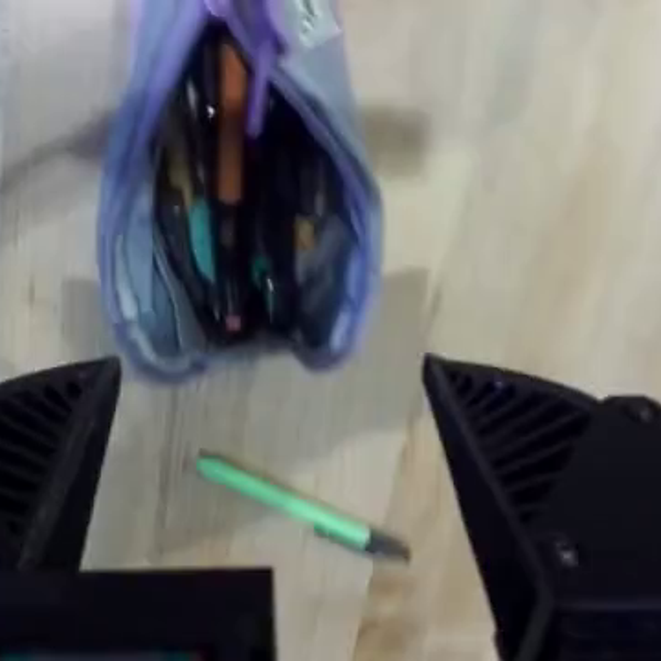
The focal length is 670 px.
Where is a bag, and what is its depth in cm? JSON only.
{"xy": [241, 221], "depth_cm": 29.3}
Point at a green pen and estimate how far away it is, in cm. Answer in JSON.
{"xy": [335, 526], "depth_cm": 40.0}
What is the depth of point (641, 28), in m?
0.323
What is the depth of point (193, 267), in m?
0.306
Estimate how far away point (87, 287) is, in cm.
34.2
